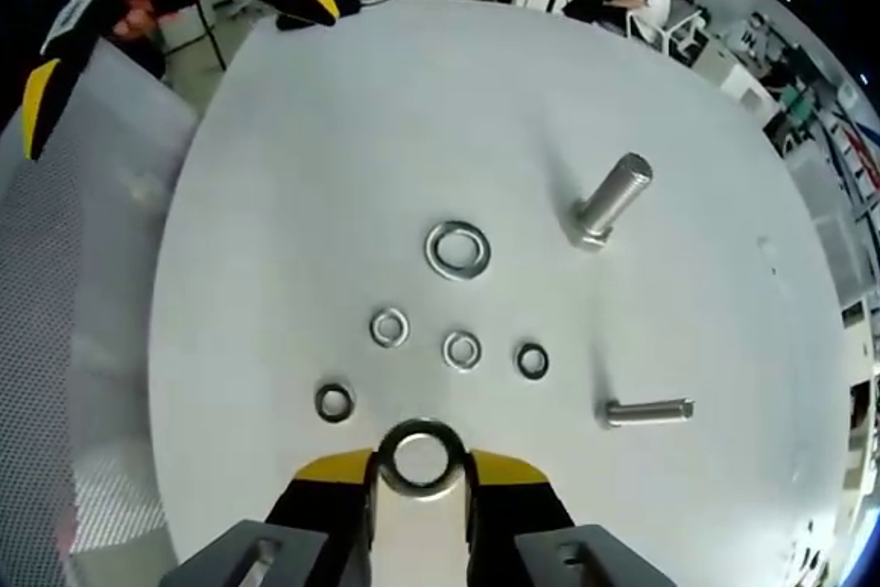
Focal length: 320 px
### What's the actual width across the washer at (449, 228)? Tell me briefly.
3.6 cm wide.

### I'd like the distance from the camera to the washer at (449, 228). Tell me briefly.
17.8 cm.

